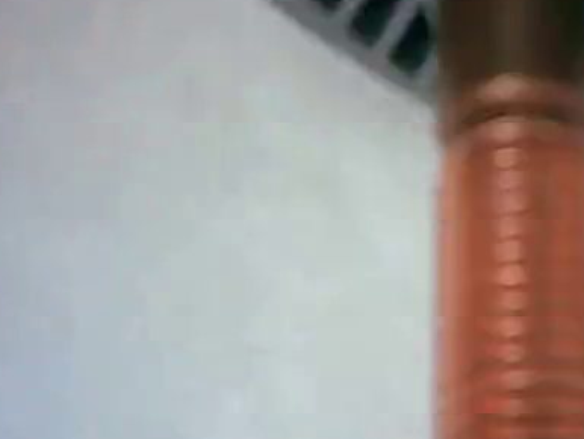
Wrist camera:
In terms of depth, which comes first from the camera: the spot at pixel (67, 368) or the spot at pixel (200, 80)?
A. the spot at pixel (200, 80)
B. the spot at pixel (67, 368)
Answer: A.
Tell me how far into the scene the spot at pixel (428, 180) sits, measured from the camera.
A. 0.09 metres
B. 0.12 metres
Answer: B.
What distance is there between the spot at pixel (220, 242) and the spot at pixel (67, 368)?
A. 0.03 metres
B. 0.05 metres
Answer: B.
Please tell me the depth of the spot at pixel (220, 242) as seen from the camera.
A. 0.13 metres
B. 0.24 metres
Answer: A.
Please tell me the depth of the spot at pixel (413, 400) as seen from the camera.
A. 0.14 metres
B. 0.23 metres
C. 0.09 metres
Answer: A.
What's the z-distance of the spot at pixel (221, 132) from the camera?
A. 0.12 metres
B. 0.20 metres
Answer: A.
